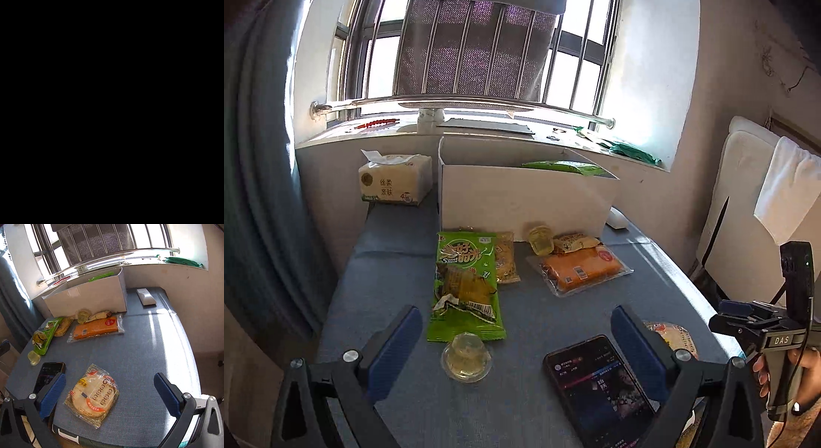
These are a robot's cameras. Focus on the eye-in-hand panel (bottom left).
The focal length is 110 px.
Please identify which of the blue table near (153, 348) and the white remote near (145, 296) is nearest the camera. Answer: blue table
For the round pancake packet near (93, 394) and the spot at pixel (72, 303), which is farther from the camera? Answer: spot at pixel (72, 303)
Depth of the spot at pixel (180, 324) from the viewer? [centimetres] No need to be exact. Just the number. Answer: 24
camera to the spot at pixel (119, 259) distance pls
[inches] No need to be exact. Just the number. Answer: 32
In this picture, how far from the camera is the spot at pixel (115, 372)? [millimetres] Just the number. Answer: 188
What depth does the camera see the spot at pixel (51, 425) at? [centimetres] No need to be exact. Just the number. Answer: 12
